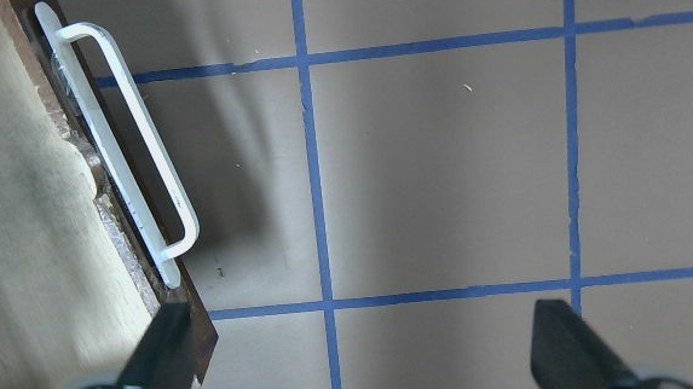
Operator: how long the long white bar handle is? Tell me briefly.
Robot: Measured end to end, the long white bar handle is approximately 0.164 meters.
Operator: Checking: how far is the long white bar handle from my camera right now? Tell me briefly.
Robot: The z-distance from the camera to the long white bar handle is 0.357 meters.
